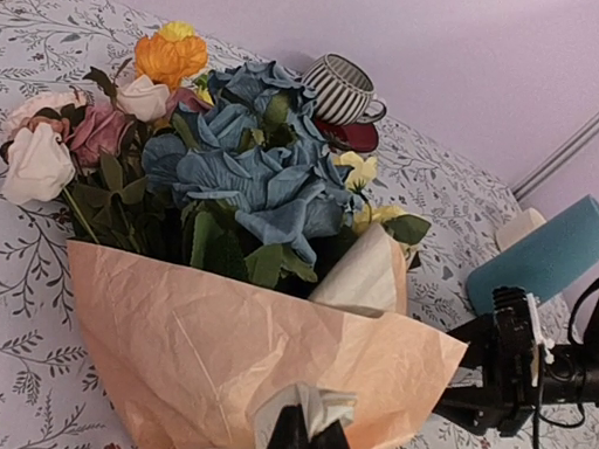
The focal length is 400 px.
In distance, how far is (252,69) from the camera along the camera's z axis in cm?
25.2

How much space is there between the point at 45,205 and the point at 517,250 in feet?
1.71

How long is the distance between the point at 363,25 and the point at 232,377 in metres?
0.57

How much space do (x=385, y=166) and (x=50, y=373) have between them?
52.1cm

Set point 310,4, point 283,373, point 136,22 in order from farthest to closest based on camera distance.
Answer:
point 310,4 > point 136,22 > point 283,373

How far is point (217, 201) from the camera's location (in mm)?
215

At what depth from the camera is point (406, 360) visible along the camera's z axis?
21.7cm

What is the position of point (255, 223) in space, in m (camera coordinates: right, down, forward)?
(-0.023, 0.000, 0.210)

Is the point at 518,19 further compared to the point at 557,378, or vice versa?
the point at 518,19

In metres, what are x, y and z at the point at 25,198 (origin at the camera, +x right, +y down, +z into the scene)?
(-0.163, -0.015, 0.198)

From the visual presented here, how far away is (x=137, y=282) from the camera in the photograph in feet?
0.65

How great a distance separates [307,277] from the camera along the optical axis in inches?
9.14

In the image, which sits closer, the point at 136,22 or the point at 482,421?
the point at 482,421

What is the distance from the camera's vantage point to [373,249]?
0.24m

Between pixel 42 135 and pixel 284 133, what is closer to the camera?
pixel 42 135

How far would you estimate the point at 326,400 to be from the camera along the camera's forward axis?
0.09 metres

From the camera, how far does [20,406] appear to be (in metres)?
0.18

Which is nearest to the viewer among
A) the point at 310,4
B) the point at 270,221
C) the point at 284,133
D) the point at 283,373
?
the point at 283,373

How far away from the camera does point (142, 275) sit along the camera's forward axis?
19.8 centimetres

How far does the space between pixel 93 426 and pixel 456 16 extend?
0.71 metres

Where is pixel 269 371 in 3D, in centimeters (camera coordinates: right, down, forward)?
(-1.4, 7.0, 18.2)

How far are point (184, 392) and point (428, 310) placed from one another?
1.130 feet
